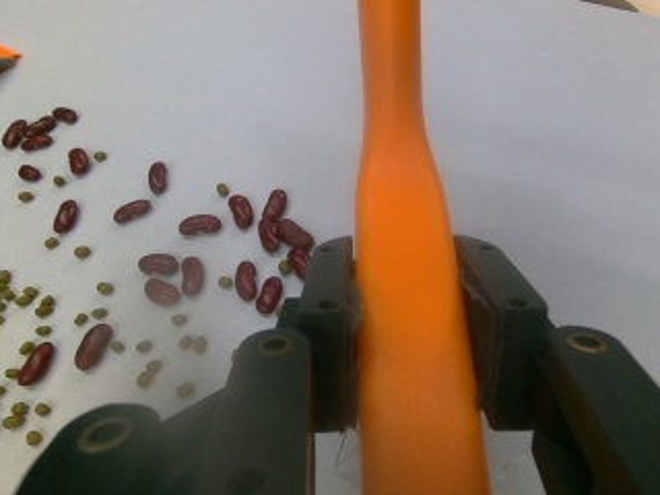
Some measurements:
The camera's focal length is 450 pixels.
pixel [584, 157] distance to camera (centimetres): 18
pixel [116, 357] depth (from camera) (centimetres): 17
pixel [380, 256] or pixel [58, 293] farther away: pixel [58, 293]
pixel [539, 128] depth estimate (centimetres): 19
